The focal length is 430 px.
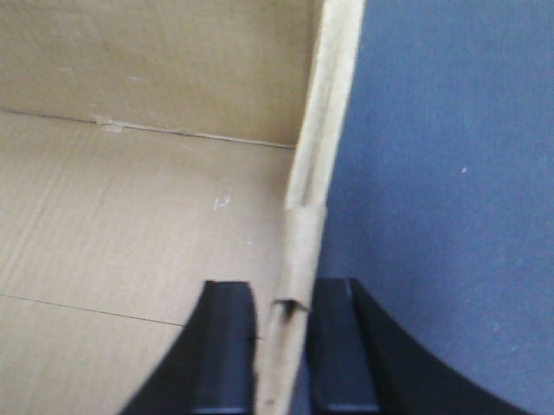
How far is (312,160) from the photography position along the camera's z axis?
0.104 m

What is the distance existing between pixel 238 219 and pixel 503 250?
0.215 meters

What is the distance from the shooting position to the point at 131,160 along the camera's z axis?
13.32 inches

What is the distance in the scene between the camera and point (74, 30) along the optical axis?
0.814 feet

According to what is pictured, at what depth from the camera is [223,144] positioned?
1.115ft

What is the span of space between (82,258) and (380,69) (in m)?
0.318

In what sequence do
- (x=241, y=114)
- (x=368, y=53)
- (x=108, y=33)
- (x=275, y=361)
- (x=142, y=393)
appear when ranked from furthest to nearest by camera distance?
(x=368, y=53), (x=241, y=114), (x=108, y=33), (x=275, y=361), (x=142, y=393)

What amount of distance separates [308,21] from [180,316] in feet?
0.650

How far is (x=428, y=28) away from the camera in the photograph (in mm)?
448

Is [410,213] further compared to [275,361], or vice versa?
[410,213]

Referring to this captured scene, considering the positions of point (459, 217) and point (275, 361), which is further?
point (459, 217)

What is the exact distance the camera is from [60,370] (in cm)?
27.5

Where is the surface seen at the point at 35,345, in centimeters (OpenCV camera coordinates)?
(-15.7, 10.0, 28.3)

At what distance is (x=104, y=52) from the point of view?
0.863ft

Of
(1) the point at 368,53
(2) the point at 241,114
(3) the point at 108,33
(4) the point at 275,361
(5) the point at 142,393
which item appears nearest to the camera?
(5) the point at 142,393

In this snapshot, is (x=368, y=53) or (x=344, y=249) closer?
(x=344, y=249)

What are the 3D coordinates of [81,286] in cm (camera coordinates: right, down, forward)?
(-13.4, 6.4, 29.9)

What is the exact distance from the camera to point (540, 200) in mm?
364

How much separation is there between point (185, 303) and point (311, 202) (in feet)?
0.694

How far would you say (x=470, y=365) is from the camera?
1.033ft

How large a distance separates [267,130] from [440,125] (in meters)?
0.177

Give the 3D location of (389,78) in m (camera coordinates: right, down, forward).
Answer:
(0.111, -0.114, 0.423)

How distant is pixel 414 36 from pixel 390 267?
247 millimetres
